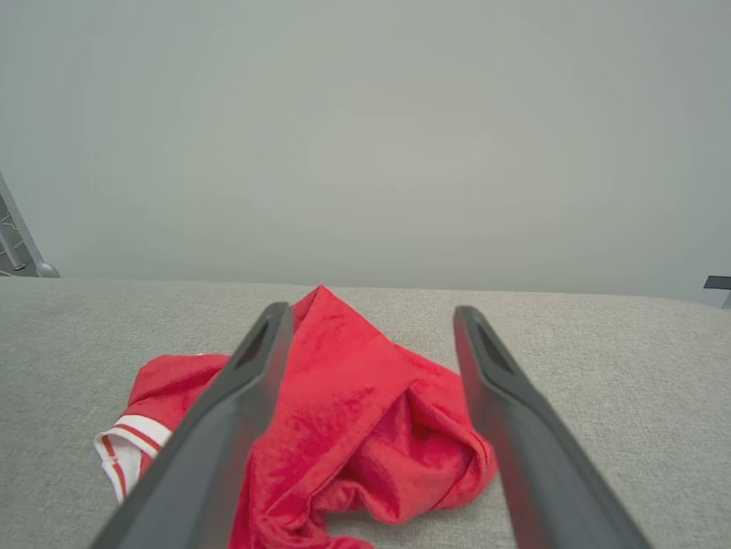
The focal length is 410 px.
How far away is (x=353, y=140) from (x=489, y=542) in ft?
1.556

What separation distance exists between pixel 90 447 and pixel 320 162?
0.431m

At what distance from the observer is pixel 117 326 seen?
36.9cm

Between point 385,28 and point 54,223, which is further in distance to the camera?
point 54,223

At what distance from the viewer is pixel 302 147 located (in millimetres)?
566

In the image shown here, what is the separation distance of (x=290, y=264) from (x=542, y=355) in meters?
0.439

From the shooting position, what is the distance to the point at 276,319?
10.1 centimetres

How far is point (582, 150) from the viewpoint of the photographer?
50.1 cm

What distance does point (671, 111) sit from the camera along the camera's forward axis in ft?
1.516

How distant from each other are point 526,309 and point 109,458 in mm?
348

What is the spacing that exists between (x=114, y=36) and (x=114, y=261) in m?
0.385

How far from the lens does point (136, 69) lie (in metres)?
0.558

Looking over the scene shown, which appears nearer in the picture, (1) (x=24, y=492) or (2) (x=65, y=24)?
(1) (x=24, y=492)

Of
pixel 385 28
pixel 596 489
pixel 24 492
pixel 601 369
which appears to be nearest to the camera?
pixel 596 489

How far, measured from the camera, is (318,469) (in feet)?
0.612

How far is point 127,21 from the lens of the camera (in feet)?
1.735

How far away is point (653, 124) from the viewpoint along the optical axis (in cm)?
47.1

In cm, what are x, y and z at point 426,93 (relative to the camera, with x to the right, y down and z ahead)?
(7.5, -22.1, 50.1)

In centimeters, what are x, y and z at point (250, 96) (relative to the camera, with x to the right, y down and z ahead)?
(-15.5, -23.9, 54.5)

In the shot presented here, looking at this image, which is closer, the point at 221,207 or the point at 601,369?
the point at 601,369

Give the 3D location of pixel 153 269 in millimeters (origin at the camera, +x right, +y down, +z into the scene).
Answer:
(-386, -9, 735)

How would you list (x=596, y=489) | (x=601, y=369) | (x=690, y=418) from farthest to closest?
1. (x=601, y=369)
2. (x=690, y=418)
3. (x=596, y=489)
